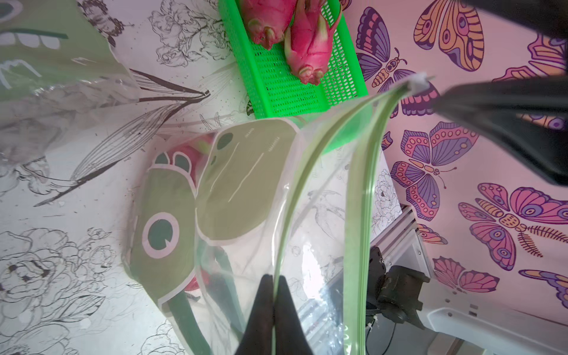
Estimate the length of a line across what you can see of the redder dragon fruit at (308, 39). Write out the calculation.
Actual size ≈ 9.3 cm
Edge pixels: (285, 34), (332, 46)
Size in the image = √((332 - 285)² + (46 - 34)²) = 49 px
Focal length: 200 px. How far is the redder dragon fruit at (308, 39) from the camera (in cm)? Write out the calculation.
Distance = focal length · actual size / size in the image = 200 · 9.3 / 49 = 38.0 cm
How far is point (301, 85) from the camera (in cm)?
46.7
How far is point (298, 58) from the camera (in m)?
0.390
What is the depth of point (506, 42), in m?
0.379
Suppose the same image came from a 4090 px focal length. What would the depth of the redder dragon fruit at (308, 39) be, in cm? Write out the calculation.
Distance = focal length · actual size / size in the image = 4090 · 9.3 / 49 = 776.3 cm
